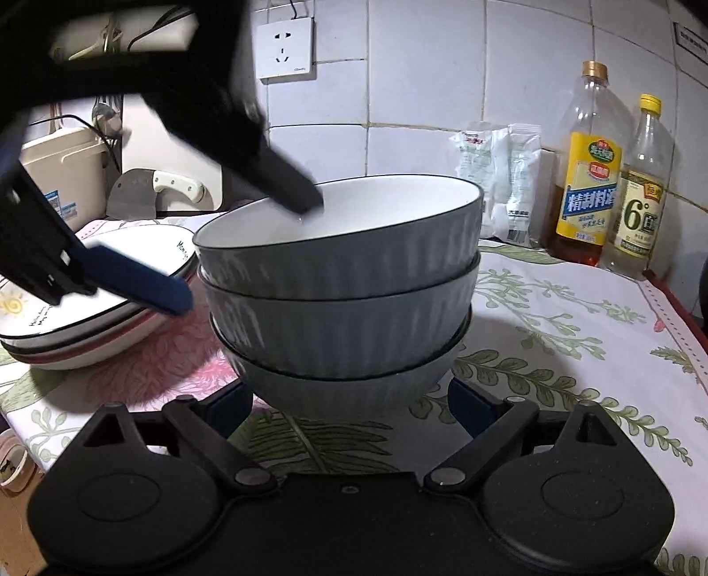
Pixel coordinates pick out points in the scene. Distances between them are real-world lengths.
distance from the point at (86, 163) to the point at (602, 345) is roughly 77 cm
Measured from the camera, the closer of the point at (275, 391) and the point at (202, 430) is the point at (202, 430).
Taking depth into account, the point at (202, 430) and the point at (582, 399) are 20 cm apart.
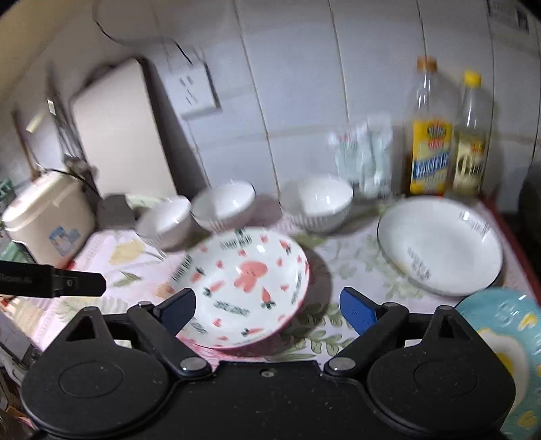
distance from the point at (326, 245) to the point at (308, 211) is roughly 8 cm
Measured from the camera, the closer of the point at (361, 350) and the point at (326, 245) is the point at (361, 350).
Taking depth into account, the point at (361, 350) and the point at (329, 272) are 28 cm apart.
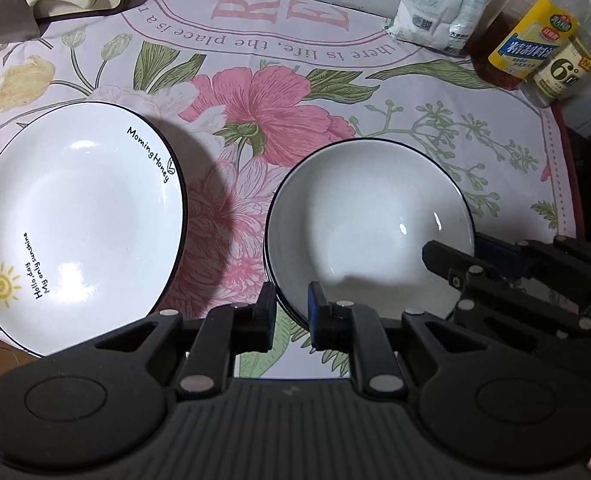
distance from the point at (501, 127) to the point at (49, 299) is roughly 50 cm
Measured from the camera, the closer of the point at (541, 251) and the point at (289, 377) is the point at (541, 251).
Taking depth into account, the point at (523, 257) and the point at (289, 377) are 19 cm apart.
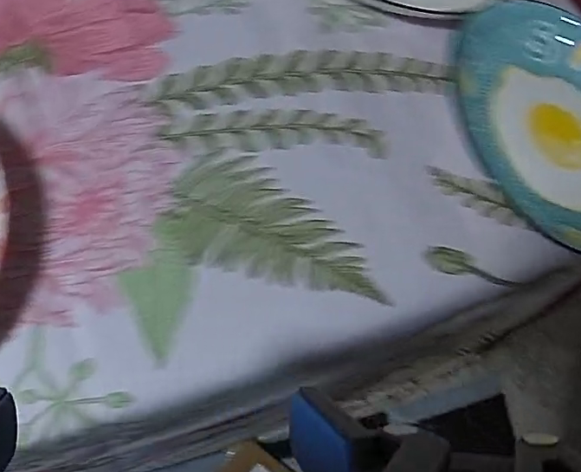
distance from the point at (429, 75) to the point at (436, 339) is roughly 18 cm
Taking depth into account, the point at (513, 289) and the point at (351, 203) are 12 cm apart.
